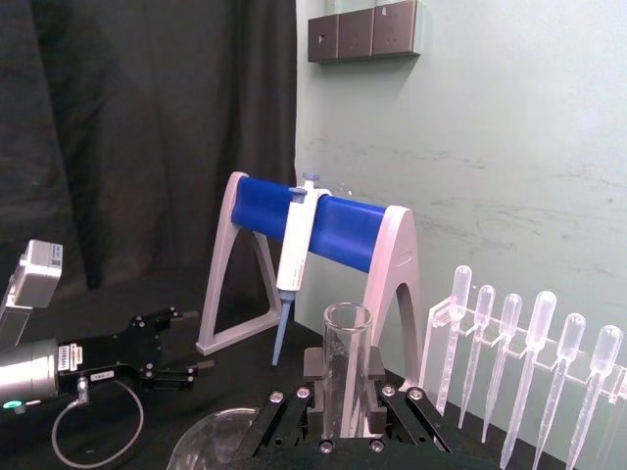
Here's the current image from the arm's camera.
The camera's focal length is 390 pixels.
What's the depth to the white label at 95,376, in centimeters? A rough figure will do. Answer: It's 39 centimeters away.
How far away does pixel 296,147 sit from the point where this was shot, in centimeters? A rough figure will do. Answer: Maybe 100 centimeters.
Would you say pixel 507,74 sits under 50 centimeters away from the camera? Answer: No.
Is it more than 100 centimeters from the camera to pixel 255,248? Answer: No.
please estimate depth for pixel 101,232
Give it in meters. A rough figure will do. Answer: Pixel 101,232 sits about 0.77 meters away.
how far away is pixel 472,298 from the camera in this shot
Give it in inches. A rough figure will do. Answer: That's 30 inches.
